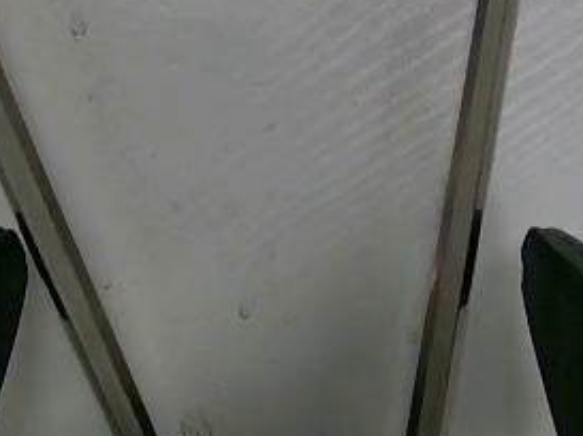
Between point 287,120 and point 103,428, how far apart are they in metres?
0.071

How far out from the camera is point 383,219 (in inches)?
6.38

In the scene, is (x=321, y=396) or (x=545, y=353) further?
(x=321, y=396)

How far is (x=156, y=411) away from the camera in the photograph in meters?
0.168

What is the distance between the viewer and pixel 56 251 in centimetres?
16.3

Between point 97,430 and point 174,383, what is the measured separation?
1.8cm

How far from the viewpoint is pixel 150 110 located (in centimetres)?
15.9

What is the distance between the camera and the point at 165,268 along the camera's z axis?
0.164 meters

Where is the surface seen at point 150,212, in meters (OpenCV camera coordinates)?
(-0.027, -0.001, 0.162)

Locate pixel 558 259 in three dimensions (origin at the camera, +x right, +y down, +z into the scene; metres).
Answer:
(0.042, 0.006, 0.132)

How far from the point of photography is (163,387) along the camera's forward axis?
168 mm

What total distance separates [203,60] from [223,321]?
0.166 ft

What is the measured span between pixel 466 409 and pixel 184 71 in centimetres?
8.6

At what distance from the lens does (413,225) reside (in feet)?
0.532

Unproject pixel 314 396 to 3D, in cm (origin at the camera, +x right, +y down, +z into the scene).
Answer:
(0.5, 3.5, 16.8)

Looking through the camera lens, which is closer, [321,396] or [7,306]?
[7,306]

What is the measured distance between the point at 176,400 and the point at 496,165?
7.8cm

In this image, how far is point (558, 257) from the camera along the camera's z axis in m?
0.132

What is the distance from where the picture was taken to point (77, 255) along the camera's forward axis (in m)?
0.164
